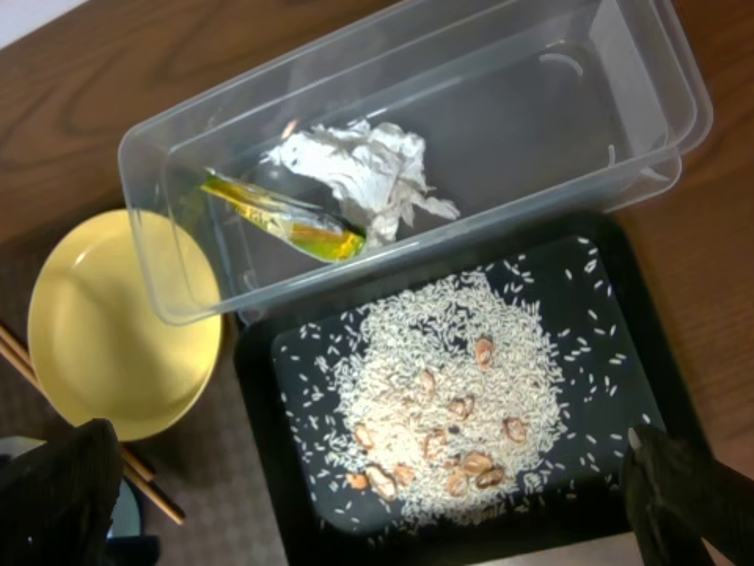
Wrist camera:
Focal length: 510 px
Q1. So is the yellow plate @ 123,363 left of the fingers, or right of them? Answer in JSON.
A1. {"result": "left"}

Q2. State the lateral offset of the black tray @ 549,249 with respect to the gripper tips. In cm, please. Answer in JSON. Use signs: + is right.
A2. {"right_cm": 12.4}

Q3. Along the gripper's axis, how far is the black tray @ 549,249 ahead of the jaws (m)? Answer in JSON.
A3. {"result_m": 0.254}

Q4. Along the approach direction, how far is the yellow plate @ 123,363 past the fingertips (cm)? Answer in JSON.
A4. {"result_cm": 28.6}

